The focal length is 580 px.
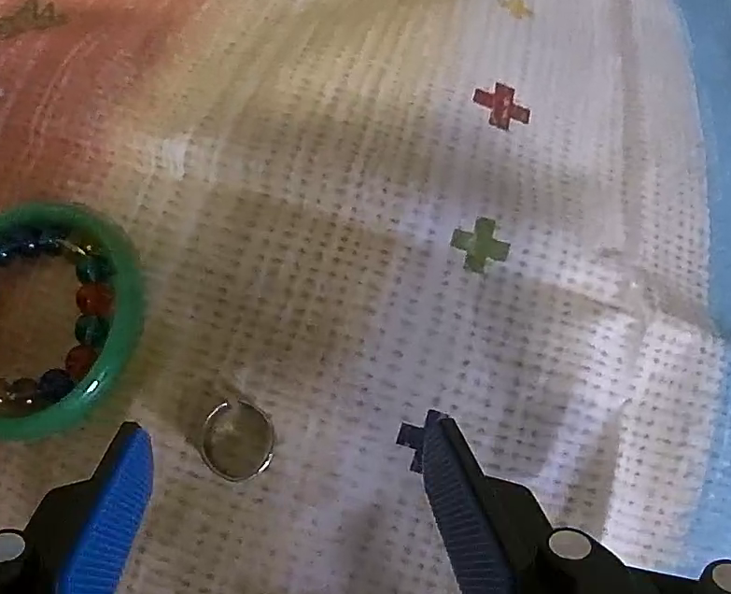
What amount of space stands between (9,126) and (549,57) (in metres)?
0.198

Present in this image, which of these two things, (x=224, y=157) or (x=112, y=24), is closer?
(x=224, y=157)

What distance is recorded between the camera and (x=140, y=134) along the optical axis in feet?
0.546

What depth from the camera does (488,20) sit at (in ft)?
0.663

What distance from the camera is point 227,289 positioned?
15.1 cm

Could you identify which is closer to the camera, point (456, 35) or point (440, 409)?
point (440, 409)

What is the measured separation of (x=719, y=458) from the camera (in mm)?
145

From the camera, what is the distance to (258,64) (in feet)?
0.592

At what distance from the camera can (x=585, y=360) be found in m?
0.151

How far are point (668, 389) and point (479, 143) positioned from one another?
0.095 metres

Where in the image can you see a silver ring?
(238, 438)

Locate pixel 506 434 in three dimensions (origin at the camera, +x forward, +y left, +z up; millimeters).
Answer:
(142, -37, -35)

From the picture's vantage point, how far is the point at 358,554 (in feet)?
0.421

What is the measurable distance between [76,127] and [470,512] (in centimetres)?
16.4

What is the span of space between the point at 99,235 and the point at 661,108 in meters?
0.207

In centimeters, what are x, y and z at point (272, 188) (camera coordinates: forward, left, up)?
(16.2, 2.7, 3.1)

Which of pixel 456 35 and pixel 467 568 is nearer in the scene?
pixel 467 568

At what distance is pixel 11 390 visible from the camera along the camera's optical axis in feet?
0.423
